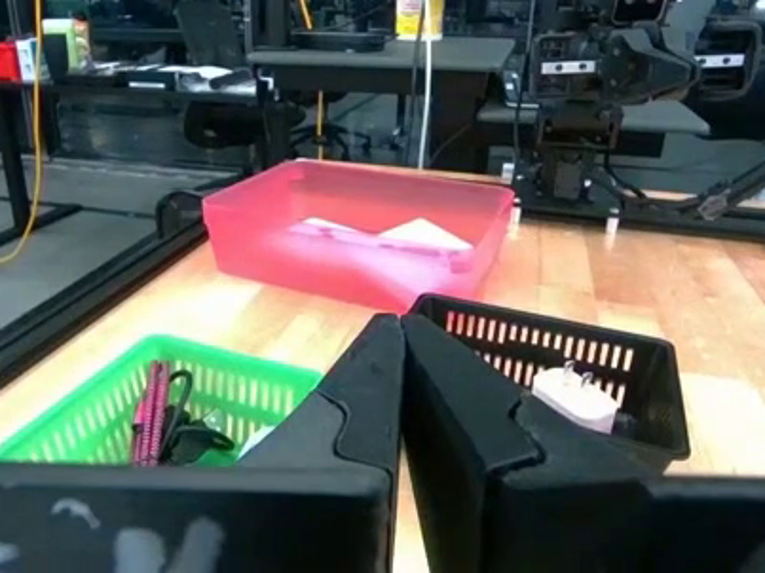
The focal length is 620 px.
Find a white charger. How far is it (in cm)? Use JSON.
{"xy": [562, 389], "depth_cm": 33.0}
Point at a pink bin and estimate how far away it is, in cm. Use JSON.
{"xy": [279, 241], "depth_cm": 52.8}
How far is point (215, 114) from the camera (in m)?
2.97
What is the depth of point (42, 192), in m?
3.58
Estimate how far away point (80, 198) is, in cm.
351.1
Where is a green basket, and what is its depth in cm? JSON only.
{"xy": [251, 389], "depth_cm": 33.8}
